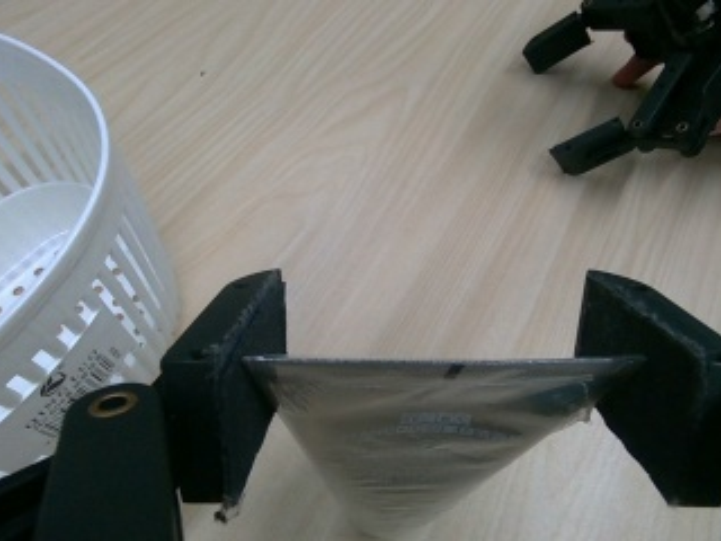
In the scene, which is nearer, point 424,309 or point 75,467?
point 75,467

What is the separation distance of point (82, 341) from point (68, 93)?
3.37 inches

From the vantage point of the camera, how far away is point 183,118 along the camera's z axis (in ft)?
0.972

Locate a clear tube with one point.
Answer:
(422, 433)

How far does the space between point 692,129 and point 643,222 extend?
0.200 feet

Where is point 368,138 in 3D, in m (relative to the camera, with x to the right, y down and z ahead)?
(0.005, -0.079, 0.294)

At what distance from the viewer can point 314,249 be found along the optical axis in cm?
25.2

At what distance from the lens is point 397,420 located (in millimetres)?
74

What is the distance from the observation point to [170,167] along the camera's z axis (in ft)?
0.906

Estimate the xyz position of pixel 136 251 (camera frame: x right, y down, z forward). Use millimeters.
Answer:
(-75, -6, 167)

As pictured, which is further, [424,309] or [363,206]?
[363,206]

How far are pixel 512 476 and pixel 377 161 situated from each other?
181 mm

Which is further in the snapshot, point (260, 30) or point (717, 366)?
point (260, 30)

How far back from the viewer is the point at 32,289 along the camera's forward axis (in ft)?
0.401

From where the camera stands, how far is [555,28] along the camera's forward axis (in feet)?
1.013

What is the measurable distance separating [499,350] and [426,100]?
0.570 feet

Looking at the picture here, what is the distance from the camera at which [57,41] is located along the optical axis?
0.327m

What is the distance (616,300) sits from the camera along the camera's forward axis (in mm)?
86
